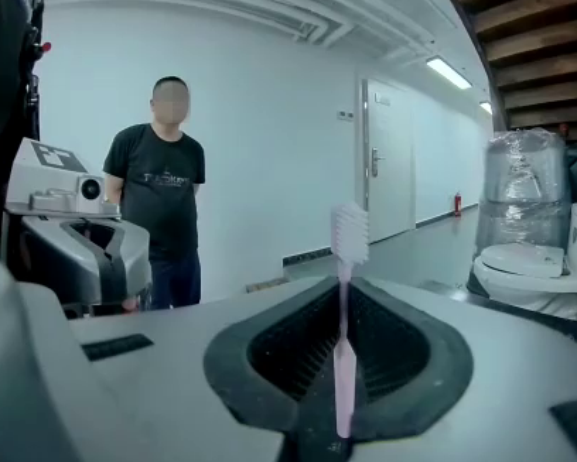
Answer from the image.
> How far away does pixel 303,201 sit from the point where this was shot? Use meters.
2.037 m
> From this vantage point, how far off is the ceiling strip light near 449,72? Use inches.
67.1 in
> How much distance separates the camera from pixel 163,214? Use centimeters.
95.9 cm
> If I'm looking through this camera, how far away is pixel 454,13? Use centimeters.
83.3 cm
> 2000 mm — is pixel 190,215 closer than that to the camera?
yes
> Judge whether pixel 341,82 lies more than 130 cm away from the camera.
yes
